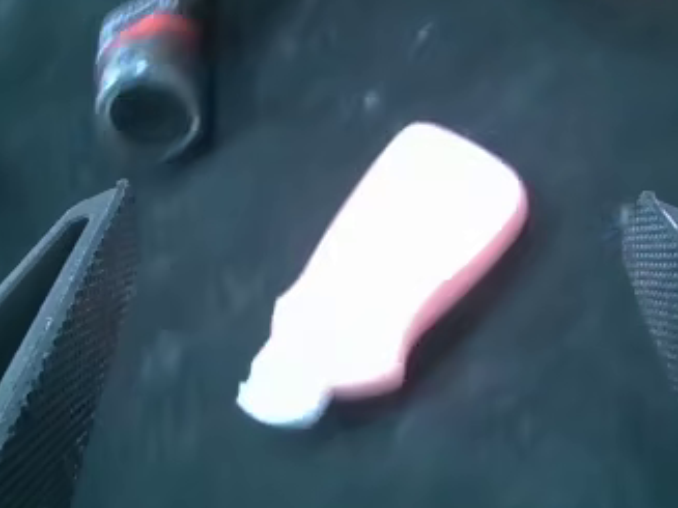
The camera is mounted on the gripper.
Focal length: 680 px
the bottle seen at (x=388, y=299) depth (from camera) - 23 cm.
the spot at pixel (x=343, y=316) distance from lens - 23 cm.
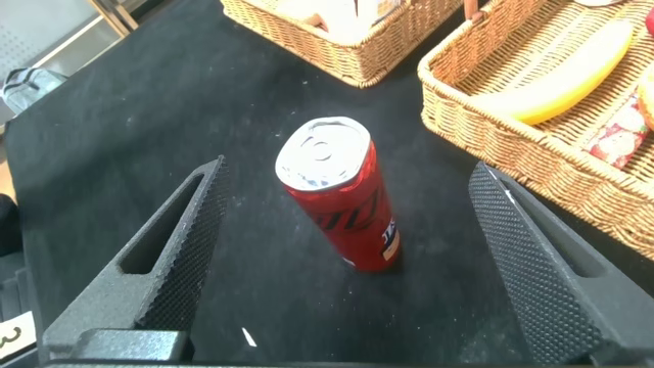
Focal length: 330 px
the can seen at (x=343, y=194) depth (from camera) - 19 cm.
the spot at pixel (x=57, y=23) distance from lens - 197 cm.
